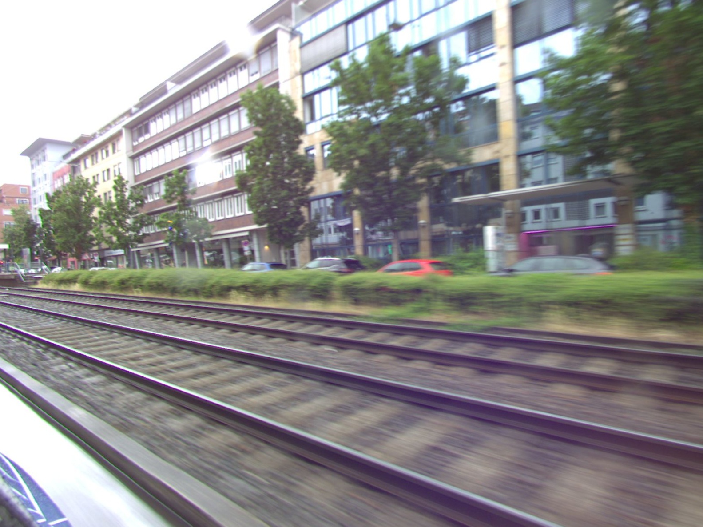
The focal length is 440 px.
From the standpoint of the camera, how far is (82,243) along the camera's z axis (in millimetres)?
53175

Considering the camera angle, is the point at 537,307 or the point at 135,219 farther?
the point at 135,219

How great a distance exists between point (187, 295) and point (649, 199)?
59.3ft

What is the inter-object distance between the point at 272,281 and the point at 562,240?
57.7ft

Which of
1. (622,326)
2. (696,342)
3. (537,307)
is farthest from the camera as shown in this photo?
(537,307)

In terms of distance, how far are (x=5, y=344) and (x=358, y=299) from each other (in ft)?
24.1

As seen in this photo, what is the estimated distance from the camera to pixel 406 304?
10464mm

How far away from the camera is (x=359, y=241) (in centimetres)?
2689

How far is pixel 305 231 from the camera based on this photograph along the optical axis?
86.4 ft

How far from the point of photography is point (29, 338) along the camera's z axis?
9.34 metres

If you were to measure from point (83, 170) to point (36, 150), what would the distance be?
72.7 feet

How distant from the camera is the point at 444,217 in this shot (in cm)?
2293

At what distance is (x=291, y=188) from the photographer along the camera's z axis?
84.7 ft

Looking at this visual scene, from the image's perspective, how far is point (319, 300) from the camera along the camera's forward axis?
12099 millimetres

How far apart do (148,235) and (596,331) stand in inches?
1801

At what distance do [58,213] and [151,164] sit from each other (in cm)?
1495

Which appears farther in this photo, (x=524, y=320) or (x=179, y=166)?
(x=179, y=166)

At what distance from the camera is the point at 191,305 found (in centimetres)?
1433

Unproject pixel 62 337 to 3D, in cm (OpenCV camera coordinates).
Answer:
(-611, 153, 973)

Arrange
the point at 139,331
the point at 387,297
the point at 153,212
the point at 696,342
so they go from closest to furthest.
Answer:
1. the point at 696,342
2. the point at 139,331
3. the point at 387,297
4. the point at 153,212

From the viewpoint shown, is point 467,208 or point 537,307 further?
point 467,208

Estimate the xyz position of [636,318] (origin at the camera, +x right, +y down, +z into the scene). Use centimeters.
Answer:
(469, 88, 707)

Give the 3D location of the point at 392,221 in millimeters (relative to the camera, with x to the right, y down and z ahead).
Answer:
(1915, -1905, 20567)
